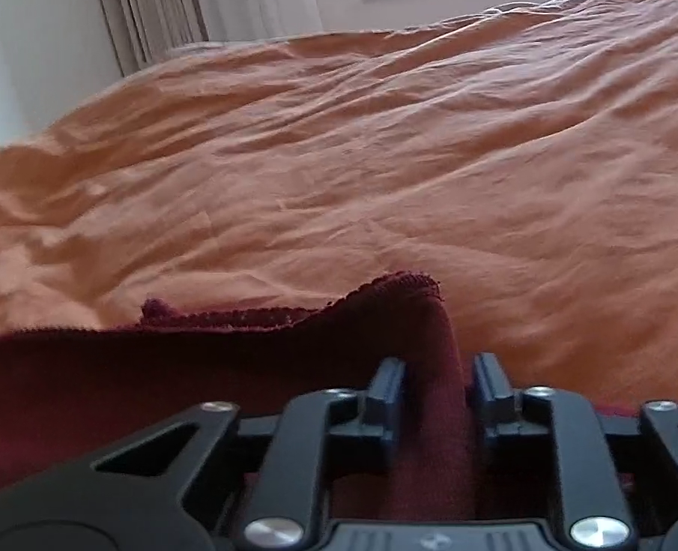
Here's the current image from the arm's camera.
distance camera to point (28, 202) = 48.5 centimeters
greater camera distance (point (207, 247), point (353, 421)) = Point (207, 247)
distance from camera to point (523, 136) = 29.5 centimeters
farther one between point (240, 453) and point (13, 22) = Point (13, 22)
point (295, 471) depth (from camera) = 7.4 centimeters
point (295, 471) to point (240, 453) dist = 1.9 centimeters
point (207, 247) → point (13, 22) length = 240.5 centimeters
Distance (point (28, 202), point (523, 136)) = 45.3 centimeters
